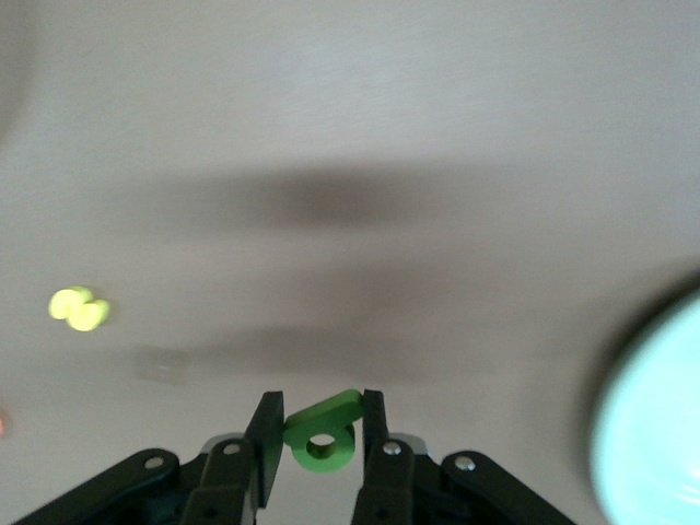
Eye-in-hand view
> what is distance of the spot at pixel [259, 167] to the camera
About 20.7 cm.
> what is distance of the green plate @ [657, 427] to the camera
About 23.7 cm.
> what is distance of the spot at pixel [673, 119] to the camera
About 19.6 cm.
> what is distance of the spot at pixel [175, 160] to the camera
About 20.7 cm.
